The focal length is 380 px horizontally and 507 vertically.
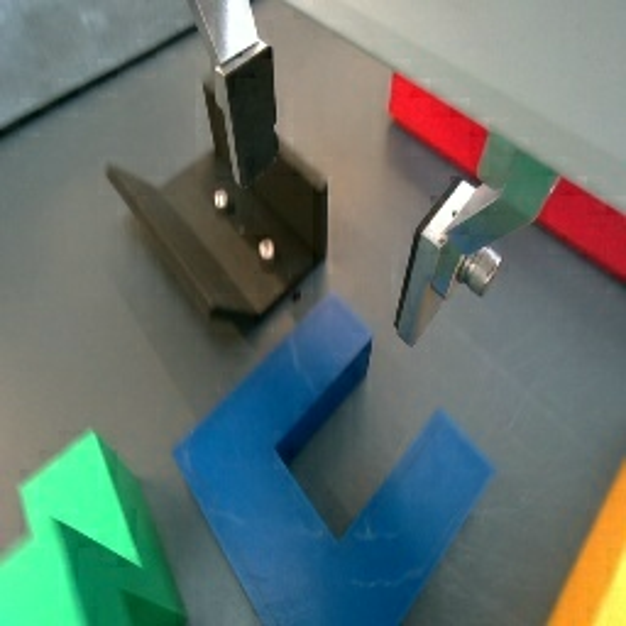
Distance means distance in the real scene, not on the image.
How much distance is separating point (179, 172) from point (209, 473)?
0.188 meters

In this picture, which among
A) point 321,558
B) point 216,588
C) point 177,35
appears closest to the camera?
point 321,558

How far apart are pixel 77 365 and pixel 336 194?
0.190 meters

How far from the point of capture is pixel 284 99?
1.108ft

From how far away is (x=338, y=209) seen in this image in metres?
0.275

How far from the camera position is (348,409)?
207 mm

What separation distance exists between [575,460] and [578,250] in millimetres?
114

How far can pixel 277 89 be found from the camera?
346mm

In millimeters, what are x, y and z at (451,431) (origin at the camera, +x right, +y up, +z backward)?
(64, -40, -169)

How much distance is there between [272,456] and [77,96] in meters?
0.335

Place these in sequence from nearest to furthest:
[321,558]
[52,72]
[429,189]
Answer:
[321,558] → [429,189] → [52,72]

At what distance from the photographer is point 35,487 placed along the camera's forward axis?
0.148m

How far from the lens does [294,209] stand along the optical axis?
242 mm

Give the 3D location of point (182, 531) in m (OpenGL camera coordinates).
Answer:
(-0.059, -0.079, -0.182)

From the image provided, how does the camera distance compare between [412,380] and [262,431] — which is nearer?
[262,431]

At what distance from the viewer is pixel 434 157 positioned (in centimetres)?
29.7

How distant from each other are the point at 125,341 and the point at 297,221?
12.0cm

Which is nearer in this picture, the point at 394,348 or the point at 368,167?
the point at 394,348

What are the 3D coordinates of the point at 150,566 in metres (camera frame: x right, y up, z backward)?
(-0.060, -0.074, -0.147)

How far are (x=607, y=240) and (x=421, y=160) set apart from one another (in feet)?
0.418

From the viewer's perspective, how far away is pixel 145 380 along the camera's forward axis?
0.219m

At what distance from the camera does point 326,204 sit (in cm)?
22.6

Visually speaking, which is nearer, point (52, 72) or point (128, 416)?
point (128, 416)
